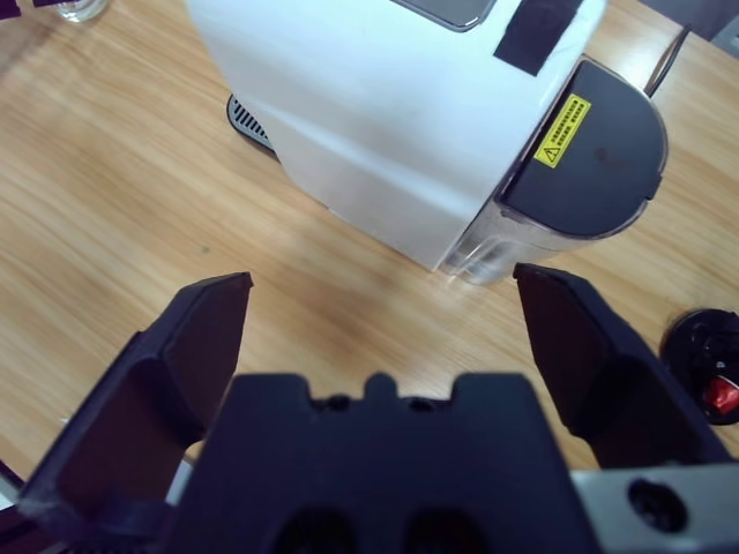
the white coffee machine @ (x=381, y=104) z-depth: 16.7 cm
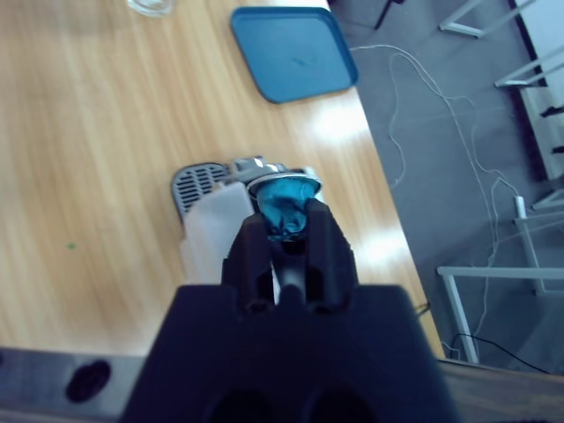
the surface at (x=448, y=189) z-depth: 196.9 cm
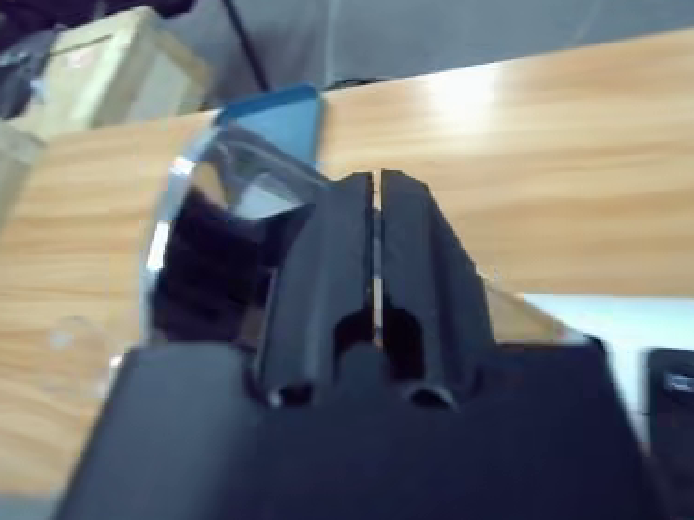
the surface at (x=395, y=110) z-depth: 57.9 cm
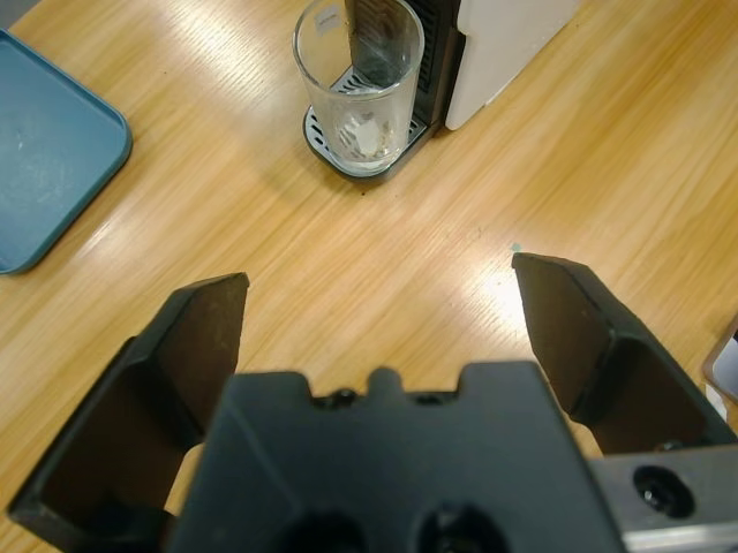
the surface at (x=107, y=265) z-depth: 28.1 cm
